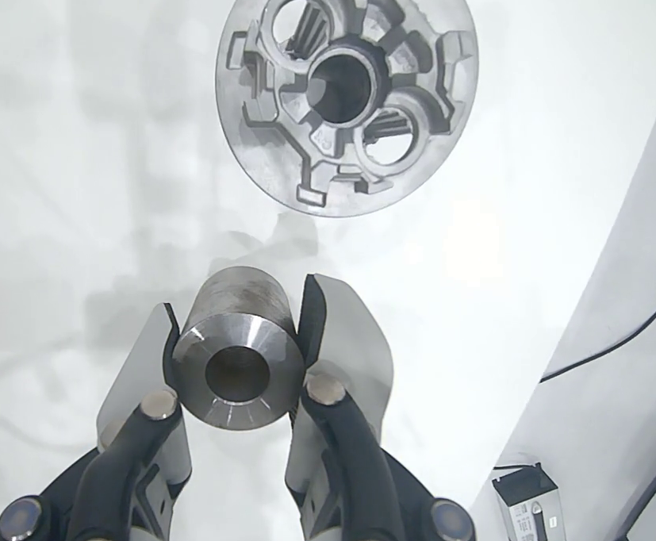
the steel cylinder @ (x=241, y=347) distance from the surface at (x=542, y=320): 14.5 cm.
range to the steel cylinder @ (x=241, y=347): 9.7 cm.
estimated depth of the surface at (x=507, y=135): 15.3 cm.
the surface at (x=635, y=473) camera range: 102.8 cm.
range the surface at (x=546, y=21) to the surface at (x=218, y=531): 27.9 cm.
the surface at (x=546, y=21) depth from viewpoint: 14.2 cm.
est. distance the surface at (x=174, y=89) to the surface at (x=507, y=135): 12.2 cm.
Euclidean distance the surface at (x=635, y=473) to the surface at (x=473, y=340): 120.4 cm.
